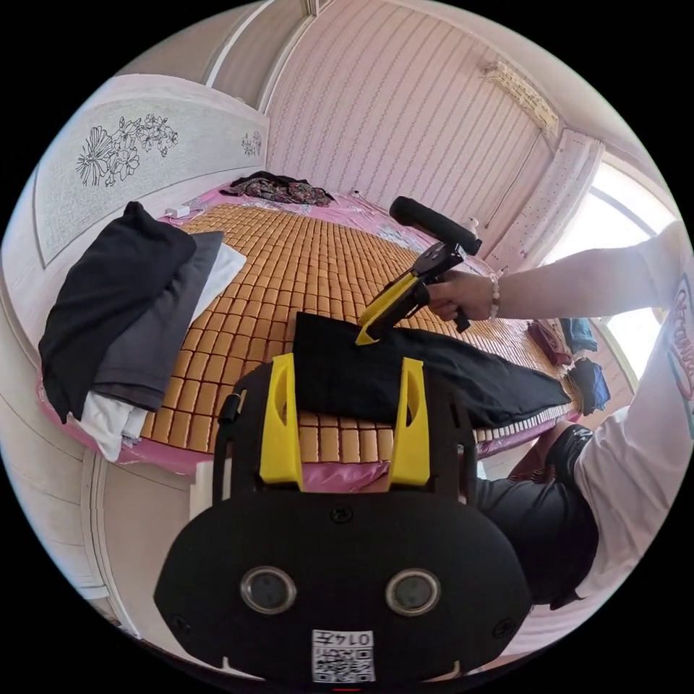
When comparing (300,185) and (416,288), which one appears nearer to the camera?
(416,288)

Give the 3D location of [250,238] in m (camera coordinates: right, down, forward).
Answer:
(-0.271, -0.313, 0.467)

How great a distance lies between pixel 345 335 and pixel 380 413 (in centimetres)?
13.8

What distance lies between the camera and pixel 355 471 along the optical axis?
0.767 feet

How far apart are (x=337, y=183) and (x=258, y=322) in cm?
191.5

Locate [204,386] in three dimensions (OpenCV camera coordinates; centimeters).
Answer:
(-17.7, 4.0, 21.0)

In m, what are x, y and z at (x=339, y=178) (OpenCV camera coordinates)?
(-0.093, -1.590, 1.440)

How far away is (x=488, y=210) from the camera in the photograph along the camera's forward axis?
1.634 metres

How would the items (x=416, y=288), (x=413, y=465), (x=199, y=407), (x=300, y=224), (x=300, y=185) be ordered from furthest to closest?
(x=300, y=185) > (x=300, y=224) > (x=416, y=288) > (x=199, y=407) > (x=413, y=465)

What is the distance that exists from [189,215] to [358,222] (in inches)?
30.45

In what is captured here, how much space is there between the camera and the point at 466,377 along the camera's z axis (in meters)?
0.369

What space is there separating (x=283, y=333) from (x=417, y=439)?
0.274 metres

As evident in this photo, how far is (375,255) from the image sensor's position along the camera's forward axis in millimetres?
639

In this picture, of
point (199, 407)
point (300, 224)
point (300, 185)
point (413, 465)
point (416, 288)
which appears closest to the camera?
point (413, 465)

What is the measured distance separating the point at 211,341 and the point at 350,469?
10.01 inches

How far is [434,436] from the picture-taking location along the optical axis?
72mm

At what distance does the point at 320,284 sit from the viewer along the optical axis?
0.419 m

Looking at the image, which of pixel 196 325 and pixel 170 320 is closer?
pixel 170 320

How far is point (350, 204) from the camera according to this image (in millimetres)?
1204

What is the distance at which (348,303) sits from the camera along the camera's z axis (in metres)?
0.401

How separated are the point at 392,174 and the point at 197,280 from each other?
2046 millimetres

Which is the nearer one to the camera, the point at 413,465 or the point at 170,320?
the point at 413,465

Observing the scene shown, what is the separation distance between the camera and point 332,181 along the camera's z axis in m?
1.463
